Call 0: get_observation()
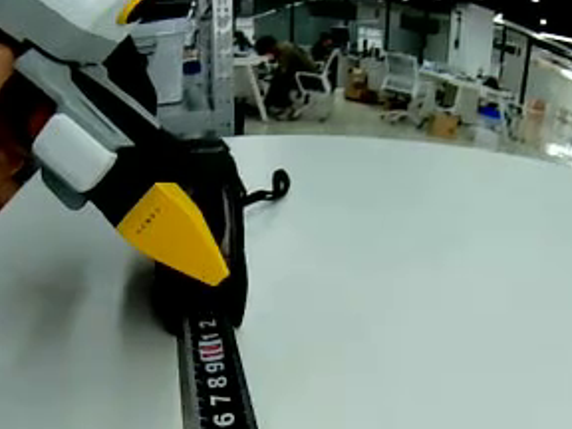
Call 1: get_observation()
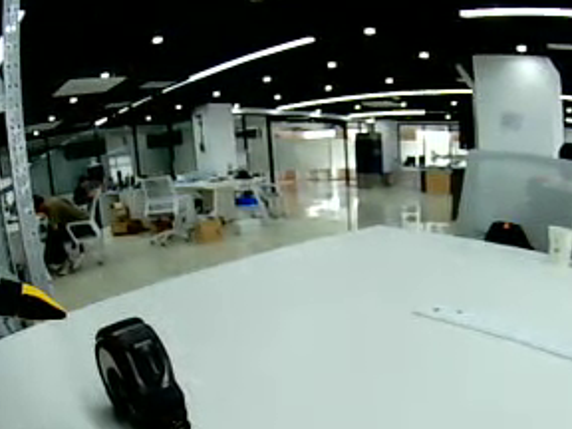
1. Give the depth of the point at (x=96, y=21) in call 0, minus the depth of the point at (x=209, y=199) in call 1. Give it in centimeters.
-473.6
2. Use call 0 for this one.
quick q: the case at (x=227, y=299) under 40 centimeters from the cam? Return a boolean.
true
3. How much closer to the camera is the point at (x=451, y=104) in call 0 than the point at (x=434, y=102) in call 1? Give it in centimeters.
130.7
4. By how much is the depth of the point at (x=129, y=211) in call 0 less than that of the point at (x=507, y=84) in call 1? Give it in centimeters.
431.4
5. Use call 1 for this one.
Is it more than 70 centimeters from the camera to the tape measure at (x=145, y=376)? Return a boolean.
false
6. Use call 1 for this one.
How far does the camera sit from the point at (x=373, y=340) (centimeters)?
44.6
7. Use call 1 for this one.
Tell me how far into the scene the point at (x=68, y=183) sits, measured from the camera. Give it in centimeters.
512.3
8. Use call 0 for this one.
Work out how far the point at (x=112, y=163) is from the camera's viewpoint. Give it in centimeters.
16.4
